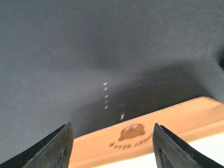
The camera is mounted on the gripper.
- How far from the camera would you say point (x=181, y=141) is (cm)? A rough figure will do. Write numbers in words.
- seven centimetres
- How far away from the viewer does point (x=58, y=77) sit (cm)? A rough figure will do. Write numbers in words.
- fifteen centimetres
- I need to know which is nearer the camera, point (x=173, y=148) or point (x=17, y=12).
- point (x=173, y=148)
